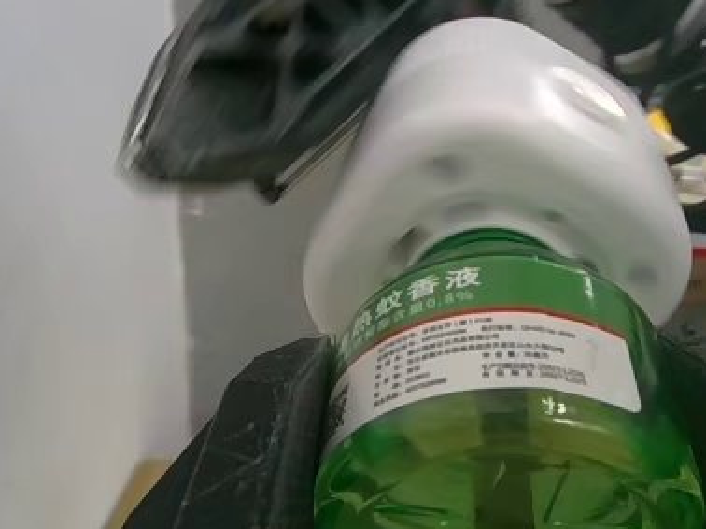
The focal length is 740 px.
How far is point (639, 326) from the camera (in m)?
0.08
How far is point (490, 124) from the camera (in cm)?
9.4
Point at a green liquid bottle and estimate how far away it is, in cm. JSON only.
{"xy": [503, 453], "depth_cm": 6.7}
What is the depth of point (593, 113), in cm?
10.0
